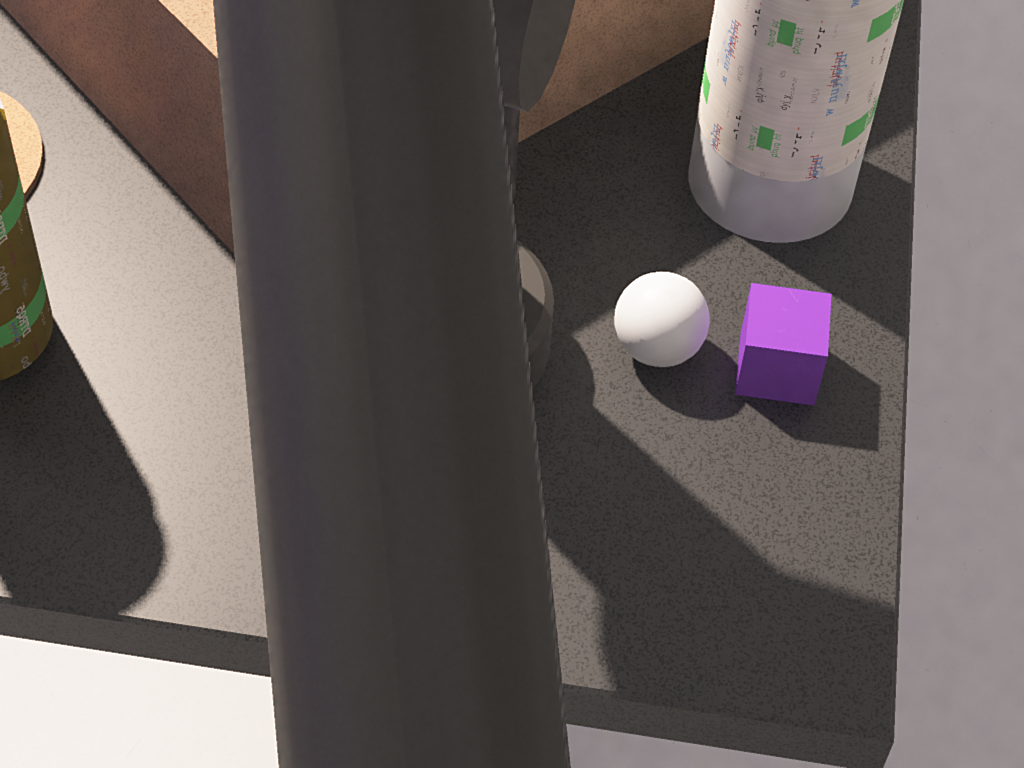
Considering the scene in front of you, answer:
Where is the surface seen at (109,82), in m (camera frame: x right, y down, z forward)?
(-0.181, -0.136, 0.874)

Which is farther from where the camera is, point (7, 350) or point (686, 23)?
point (686, 23)

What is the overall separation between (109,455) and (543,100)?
0.261 metres

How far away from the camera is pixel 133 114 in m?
0.870

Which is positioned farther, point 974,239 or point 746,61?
point 974,239

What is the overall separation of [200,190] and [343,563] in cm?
53.8

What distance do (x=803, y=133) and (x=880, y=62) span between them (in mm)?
43

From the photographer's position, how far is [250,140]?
350 mm

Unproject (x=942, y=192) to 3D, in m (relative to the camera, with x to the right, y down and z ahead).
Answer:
(0.413, -0.184, 1.863)

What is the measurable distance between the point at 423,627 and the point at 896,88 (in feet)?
2.168

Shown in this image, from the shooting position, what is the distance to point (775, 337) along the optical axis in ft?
2.605

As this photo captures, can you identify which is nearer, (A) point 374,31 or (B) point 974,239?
(A) point 374,31

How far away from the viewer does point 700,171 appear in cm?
86.9

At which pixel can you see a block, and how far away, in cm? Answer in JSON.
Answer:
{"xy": [783, 344], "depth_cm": 79.2}

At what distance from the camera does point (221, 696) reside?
1.507 m

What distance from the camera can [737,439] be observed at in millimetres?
804

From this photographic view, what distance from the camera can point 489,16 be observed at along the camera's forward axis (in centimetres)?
36.1

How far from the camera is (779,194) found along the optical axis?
84.6cm
